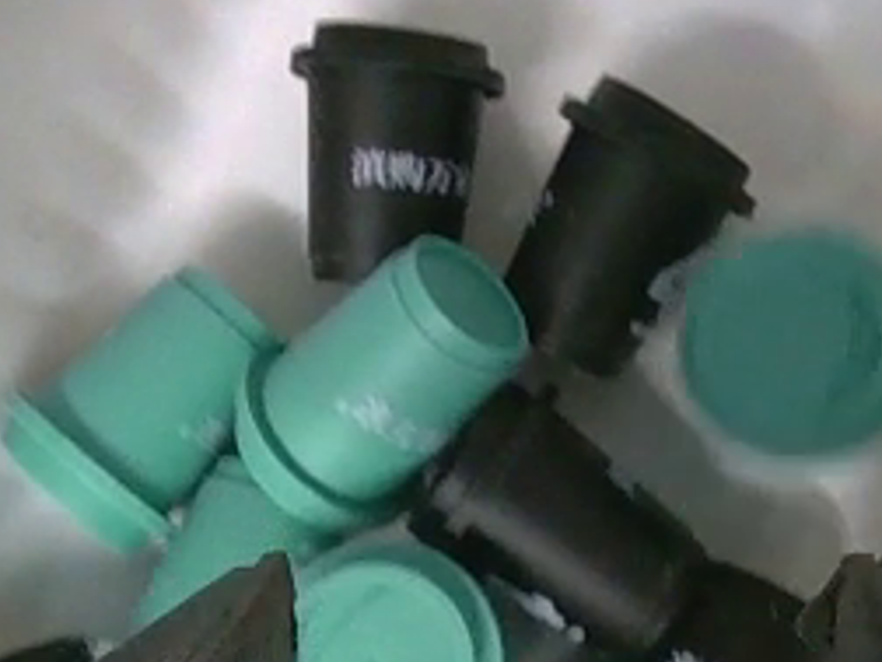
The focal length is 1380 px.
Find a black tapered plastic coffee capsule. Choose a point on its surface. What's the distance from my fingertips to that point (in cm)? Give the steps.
Where the fingertips would meet: pixel (528, 602), depth: about 14.9 cm
Black tapered plastic coffee capsule: pixel (400, 92), depth: about 22.1 cm
Forward = object depth - fingertip depth = 22.1 - 14.9 = 7.2 cm
Right of the fingertips: about -2.3 cm
Down from the fingertips: about -7.3 cm
Total distance = sqrt(forward^2 + right^2 + down^2) = sqrt(7.2^2 + (-2.3)^2 + (-7.3)^2) = 10.5 cm
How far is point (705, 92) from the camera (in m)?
0.248
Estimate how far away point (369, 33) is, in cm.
22.1
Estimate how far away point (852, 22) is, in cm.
24.5
